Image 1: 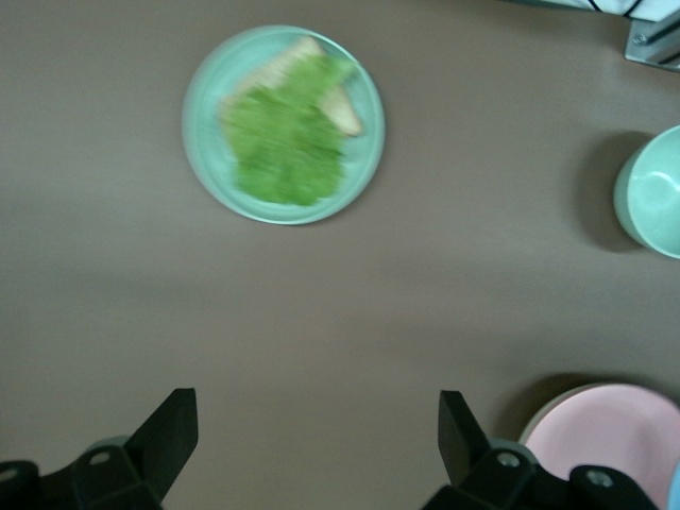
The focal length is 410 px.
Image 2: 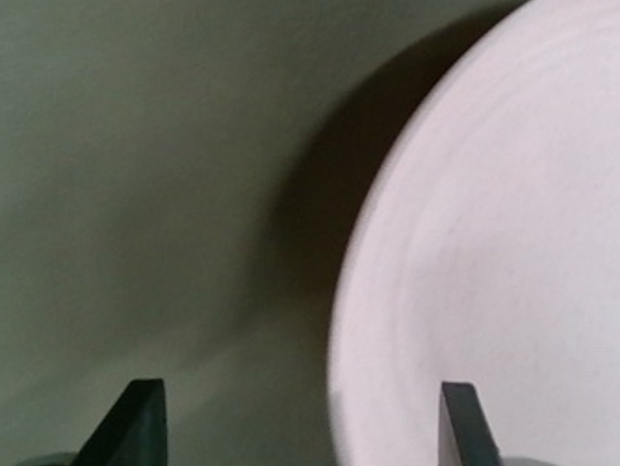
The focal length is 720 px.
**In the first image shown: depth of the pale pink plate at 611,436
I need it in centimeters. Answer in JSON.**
{"estimate_cm": 45}

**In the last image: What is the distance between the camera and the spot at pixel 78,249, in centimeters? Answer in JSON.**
{"estimate_cm": 18}

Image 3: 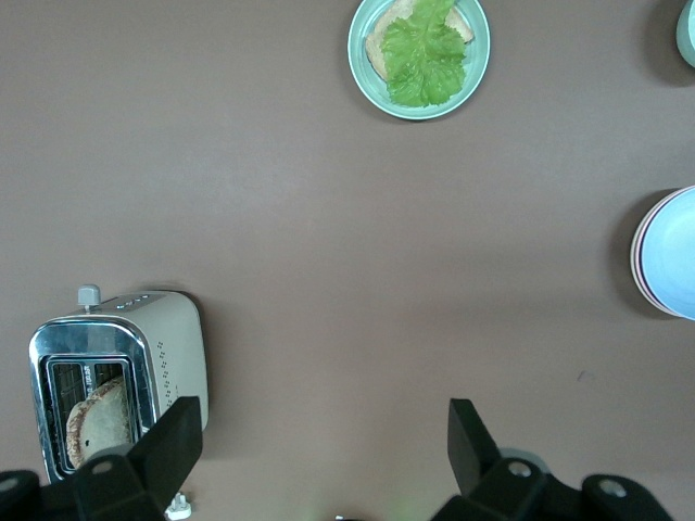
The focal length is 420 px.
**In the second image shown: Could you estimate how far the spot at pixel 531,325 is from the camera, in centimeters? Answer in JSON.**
{"estimate_cm": 22}

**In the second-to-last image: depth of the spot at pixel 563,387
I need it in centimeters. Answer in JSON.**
{"estimate_cm": 23}

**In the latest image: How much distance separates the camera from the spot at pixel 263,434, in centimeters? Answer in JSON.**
{"estimate_cm": 70}

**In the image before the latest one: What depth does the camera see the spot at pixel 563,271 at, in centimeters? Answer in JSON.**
{"estimate_cm": 21}

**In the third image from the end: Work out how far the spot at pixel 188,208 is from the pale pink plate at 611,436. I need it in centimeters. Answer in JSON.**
{"estimate_cm": 53}

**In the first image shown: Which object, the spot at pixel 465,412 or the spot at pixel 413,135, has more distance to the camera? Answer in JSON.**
{"estimate": "spot at pixel 413,135"}

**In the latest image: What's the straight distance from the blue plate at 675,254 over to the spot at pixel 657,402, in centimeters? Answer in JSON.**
{"estimate_cm": 24}

